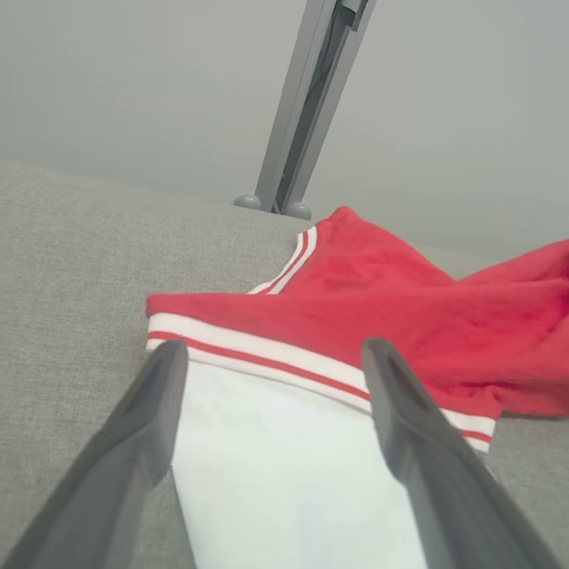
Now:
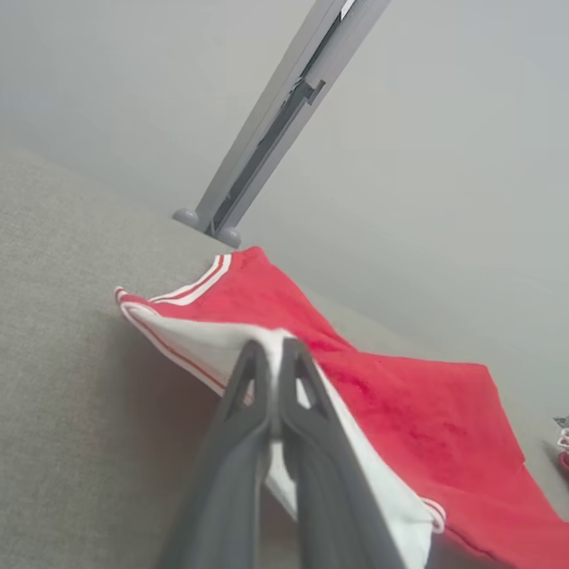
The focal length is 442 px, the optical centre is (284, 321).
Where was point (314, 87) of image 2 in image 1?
[355, 9]
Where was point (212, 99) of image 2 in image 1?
[244, 61]
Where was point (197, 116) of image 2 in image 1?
[232, 86]
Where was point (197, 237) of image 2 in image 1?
[268, 218]
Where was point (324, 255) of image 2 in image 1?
[409, 204]
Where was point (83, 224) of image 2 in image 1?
[137, 235]
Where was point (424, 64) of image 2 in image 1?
out of view
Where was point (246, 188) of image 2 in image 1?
[304, 153]
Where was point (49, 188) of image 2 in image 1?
[90, 205]
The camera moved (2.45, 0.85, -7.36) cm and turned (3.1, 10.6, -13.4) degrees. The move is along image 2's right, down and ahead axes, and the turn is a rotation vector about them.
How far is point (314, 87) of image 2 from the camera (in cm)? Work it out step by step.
Match in image 1: (355, 9)
Lens distortion: too large to triangulate
Depth by eye ≈ 60.0 cm
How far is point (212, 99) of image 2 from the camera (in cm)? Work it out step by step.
Match in image 1: (244, 61)
Lens distortion: small
Corrected for the turn = (244, 61) rotated by (-3.1, -10.6, 13.4) degrees = (222, 75)
Disparity in y = 75 - 99 = -24 px
Pixels from centre = 75 - 321 = -246 px
Depth = (focal length × move down - pixels from centre × move ahead) / disparity = (442 × 0.85 - (-246) × (-7.36)) / (-24) = (375.7 - 1810.56) / (-24) = -1434.86 / (-24) = 59.8 cm
